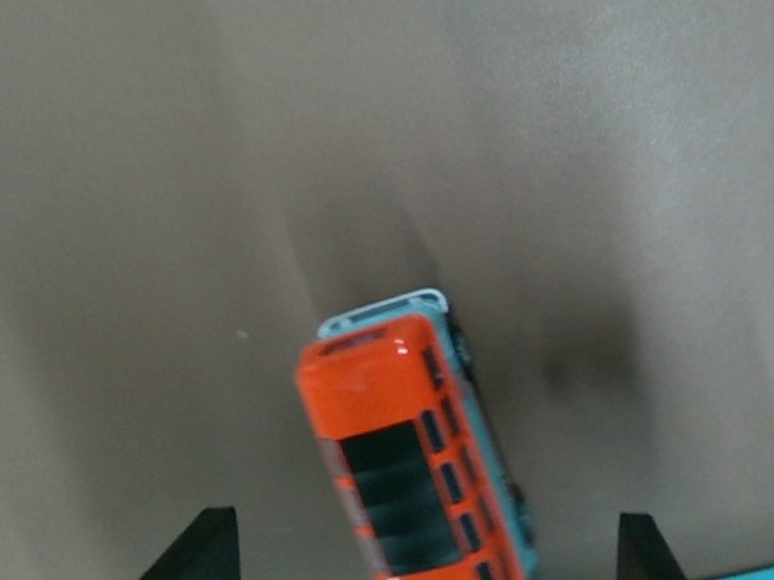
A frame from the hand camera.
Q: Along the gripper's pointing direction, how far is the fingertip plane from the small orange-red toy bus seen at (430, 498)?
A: Around 3.4 cm to go.
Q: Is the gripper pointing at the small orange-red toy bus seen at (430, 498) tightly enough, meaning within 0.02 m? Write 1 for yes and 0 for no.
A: 1
